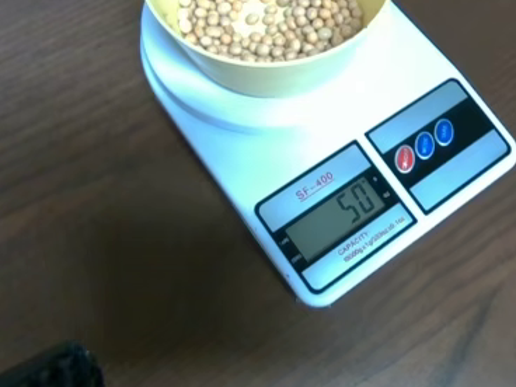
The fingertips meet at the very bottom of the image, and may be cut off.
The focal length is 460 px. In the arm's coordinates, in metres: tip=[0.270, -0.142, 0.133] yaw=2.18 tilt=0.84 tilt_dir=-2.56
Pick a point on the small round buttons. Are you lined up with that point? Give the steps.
Small round buttons: at (424, 142)
Spot straight below the gripper: (300, 384)
Offset right in the image ≈ 0.066 m
Offset up in the image ≈ 0.126 m
Image right, in the arm's axes = (cos(yaw), sin(yaw)) = (cos(2.18), sin(2.18)) = (-0.572, 0.820)
Image up, in the arm's axes = (-sin(yaw), cos(yaw)) = (-0.820, -0.572)
Move = offset right × image right + offset up × image up = 0.066 × (-0.572, 0.820) + 0.126 × (-0.820, -0.572) = (-0.141, -0.018) m
Goal = tip + move = (0.270, -0.142) + (-0.141, -0.018) = (0.129, -0.160) m
Length of the move = √((-0.141)² + (-0.018)²) = 0.142 m
Lined up (within 0.02 m)? 0.142 ≥ 0.02, so no
